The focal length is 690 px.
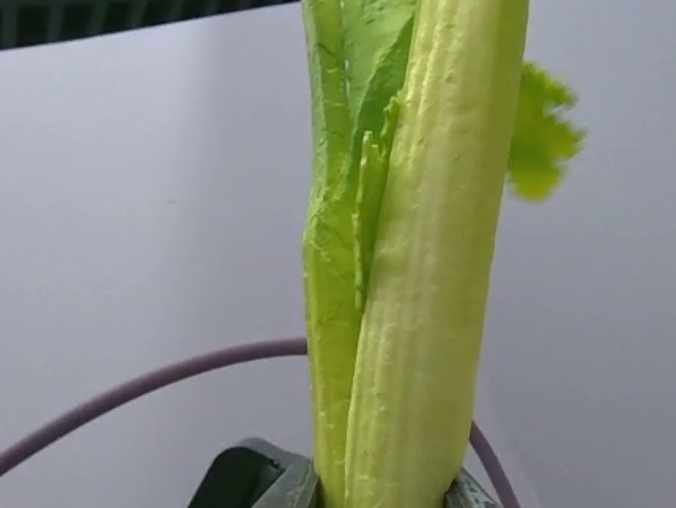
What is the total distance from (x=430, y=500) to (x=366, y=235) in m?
0.047

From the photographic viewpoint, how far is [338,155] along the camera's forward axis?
5.13 inches

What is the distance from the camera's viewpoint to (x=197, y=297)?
756 millimetres

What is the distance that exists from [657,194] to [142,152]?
54.1 cm

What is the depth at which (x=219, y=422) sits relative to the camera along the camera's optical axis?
2.382ft

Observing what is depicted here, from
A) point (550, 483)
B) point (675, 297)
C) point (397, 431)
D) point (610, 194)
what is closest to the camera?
point (397, 431)

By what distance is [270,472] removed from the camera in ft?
0.816

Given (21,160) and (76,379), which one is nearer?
(76,379)

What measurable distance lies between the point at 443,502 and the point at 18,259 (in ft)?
2.224

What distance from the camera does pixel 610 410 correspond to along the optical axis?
0.697m

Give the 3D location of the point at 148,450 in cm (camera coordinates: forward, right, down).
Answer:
(69.3, -19.0, 19.9)

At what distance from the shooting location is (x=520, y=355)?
2.622 feet

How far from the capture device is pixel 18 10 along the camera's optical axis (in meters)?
2.174

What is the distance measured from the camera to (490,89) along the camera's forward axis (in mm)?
122

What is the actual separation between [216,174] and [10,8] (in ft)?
5.575

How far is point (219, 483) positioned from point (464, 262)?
0.553 feet

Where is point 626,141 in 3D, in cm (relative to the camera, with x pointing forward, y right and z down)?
(61.8, 26.6, -10.4)

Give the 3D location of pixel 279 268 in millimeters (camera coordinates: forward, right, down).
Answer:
(800, -66, 18)

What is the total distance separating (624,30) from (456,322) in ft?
1.902

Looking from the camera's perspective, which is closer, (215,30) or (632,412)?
(632,412)

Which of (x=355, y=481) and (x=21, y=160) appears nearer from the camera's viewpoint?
(x=355, y=481)

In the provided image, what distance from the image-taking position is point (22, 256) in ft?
2.318

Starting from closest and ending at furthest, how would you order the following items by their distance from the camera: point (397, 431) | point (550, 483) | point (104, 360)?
point (397, 431) → point (104, 360) → point (550, 483)
